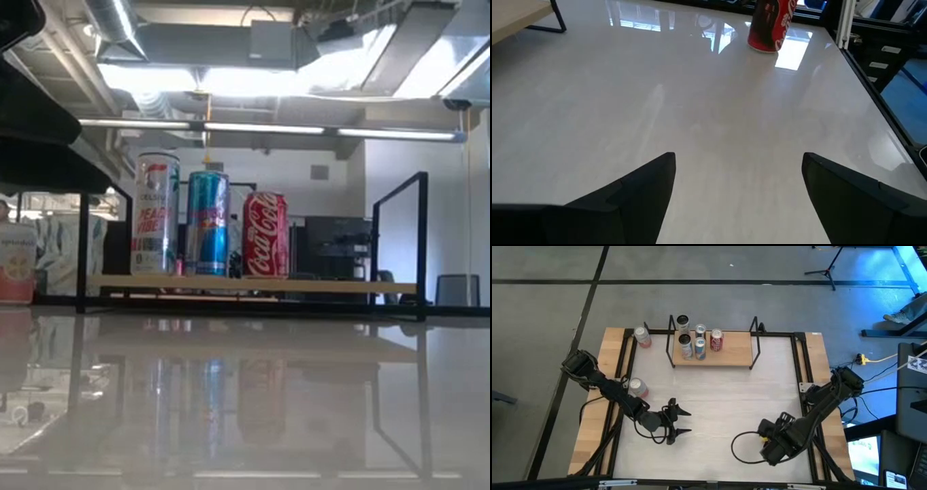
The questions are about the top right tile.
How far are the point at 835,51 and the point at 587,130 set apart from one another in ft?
1.556

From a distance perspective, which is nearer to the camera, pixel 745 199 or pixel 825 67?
pixel 745 199

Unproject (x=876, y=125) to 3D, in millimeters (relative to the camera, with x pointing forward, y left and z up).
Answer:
(298, -225, -2)

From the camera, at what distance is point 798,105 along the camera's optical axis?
0.310 meters

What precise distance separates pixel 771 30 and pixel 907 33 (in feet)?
1.349

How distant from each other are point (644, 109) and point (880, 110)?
337 millimetres

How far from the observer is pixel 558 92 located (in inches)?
10.76

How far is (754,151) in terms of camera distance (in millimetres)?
242

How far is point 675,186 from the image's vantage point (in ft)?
0.665

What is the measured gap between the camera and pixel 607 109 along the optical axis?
261 mm

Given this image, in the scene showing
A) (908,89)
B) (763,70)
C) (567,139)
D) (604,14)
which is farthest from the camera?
(908,89)

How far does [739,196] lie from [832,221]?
128 millimetres

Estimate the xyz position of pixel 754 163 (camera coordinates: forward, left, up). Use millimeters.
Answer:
(232, -45, -40)

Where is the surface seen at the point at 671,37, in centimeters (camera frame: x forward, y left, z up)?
(41.0, 7.5, 16.3)

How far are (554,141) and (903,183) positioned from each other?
0.370 metres

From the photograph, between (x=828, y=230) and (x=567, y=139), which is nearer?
(x=828, y=230)

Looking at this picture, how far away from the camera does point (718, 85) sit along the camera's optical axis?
1.053ft

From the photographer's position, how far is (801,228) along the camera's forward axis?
188 millimetres

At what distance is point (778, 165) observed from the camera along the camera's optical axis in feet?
0.765

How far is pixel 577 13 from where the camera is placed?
17.24 inches

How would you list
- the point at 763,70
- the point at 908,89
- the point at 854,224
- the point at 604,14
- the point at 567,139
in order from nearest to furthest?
the point at 854,224 < the point at 567,139 < the point at 763,70 < the point at 604,14 < the point at 908,89

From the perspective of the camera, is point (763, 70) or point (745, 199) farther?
point (763, 70)

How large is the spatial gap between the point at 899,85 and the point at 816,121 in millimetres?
2723
